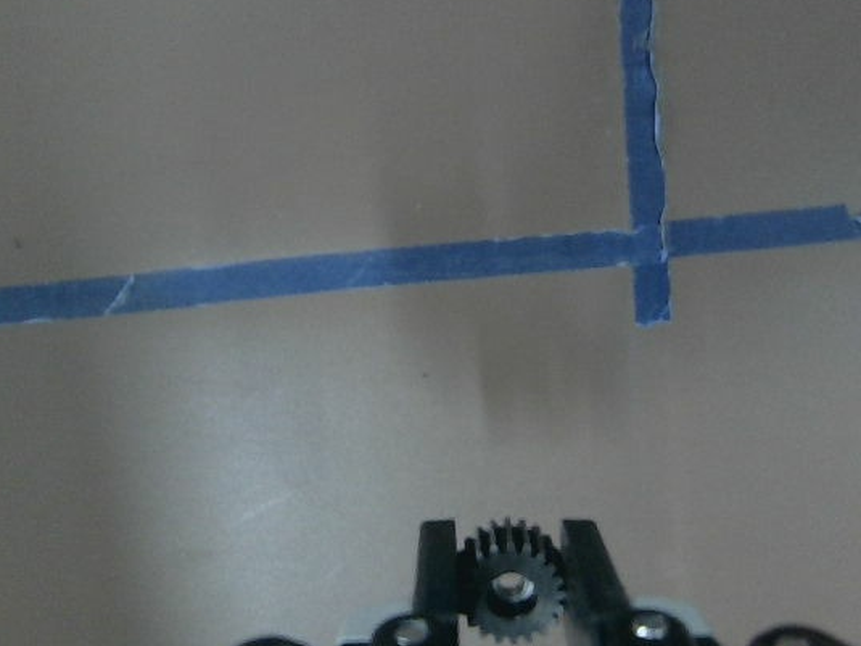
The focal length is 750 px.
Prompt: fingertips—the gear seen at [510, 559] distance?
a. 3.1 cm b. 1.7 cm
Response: b

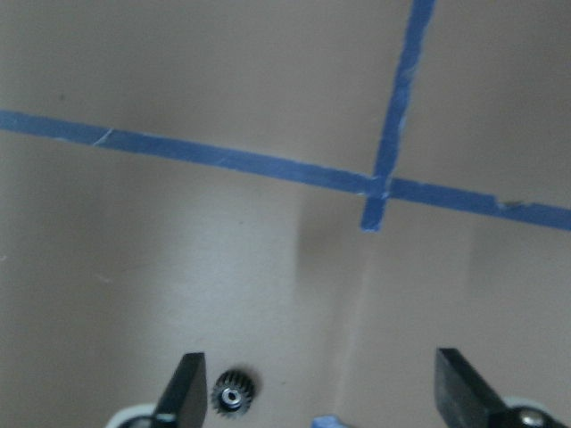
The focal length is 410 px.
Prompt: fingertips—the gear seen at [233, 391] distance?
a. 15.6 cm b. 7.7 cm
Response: b

